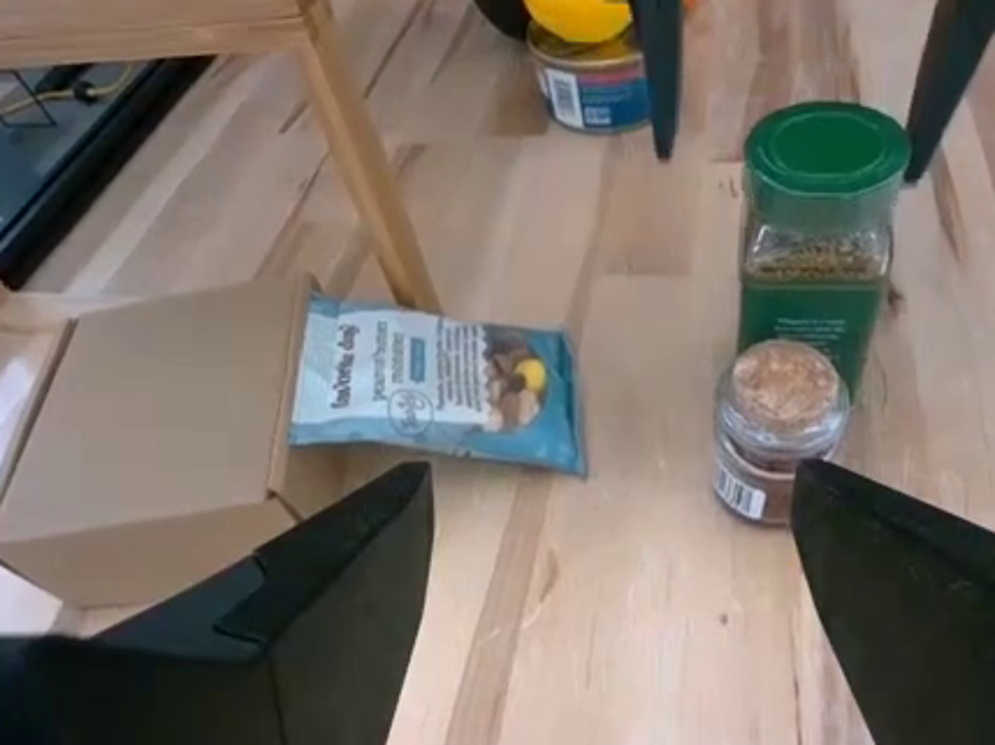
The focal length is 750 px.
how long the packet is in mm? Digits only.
102
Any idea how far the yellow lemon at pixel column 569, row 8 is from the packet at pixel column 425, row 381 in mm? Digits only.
230
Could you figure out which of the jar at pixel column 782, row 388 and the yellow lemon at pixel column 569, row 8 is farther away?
yellow lemon
